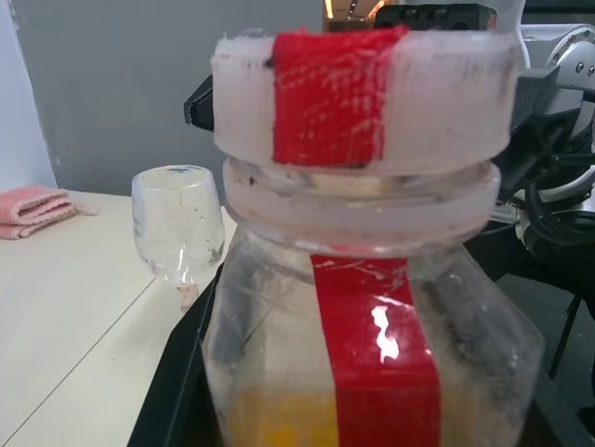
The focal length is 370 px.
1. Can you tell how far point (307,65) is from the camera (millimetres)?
approximately 59 mm
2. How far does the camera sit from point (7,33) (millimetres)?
approximately 663 mm
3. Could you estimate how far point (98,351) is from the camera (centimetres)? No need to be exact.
approximately 34 cm
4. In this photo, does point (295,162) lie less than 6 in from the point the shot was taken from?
yep
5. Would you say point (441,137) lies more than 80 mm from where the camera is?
nope
